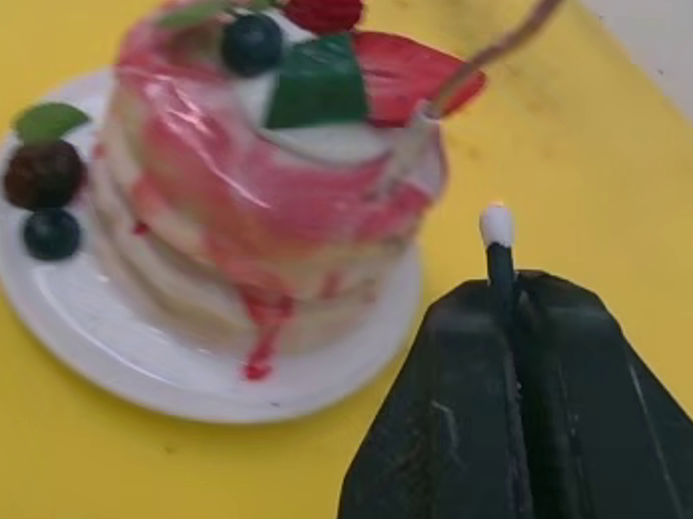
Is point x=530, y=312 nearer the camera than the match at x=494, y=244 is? Yes
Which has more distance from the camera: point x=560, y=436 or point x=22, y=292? That would be point x=22, y=292.
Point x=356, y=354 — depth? 21.5 cm.
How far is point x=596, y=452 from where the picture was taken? 6.5 cm from the camera.
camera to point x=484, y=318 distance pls Close to 7.9 cm.
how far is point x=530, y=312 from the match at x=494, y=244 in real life ~2.4 cm
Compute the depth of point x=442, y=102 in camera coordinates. Close to 17.5 cm.
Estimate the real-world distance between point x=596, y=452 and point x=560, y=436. Estimated: 0.4 cm.
